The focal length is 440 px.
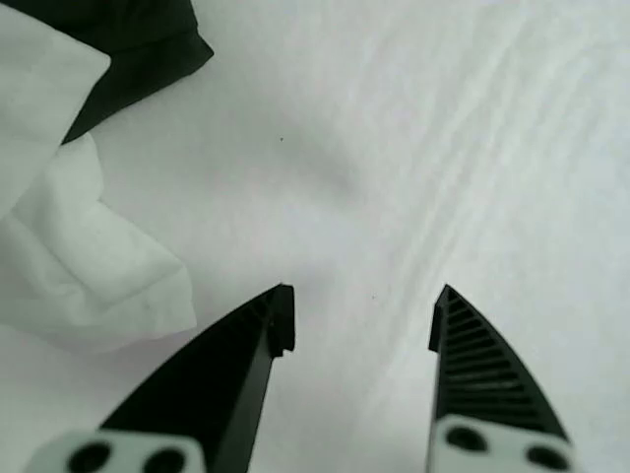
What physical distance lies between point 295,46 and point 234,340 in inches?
3.78

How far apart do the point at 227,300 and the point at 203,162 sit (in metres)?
0.053

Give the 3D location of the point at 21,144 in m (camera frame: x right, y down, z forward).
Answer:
(-0.090, -0.028, 0.137)

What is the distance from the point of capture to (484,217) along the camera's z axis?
0.517 feet

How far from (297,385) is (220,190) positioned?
0.084m

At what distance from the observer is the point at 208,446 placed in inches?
3.02

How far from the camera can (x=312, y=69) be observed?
0.147 m

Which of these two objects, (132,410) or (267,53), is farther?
(267,53)

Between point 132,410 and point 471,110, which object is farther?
point 471,110

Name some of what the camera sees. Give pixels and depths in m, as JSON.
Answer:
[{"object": "rumpled white cloth", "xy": [80, 267], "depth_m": 0.155}, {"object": "crumpled black cloth shirt", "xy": [147, 38], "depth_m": 0.132}]

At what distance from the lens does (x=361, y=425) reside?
18.4 centimetres

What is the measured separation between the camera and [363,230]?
162 millimetres

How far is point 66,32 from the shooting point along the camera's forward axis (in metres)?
0.124

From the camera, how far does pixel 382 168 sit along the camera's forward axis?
0.155m

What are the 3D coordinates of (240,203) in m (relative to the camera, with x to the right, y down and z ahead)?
(-0.027, -0.012, 0.162)

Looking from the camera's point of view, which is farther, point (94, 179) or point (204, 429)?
point (94, 179)

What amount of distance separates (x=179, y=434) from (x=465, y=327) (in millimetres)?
69

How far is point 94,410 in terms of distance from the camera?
19.1 centimetres
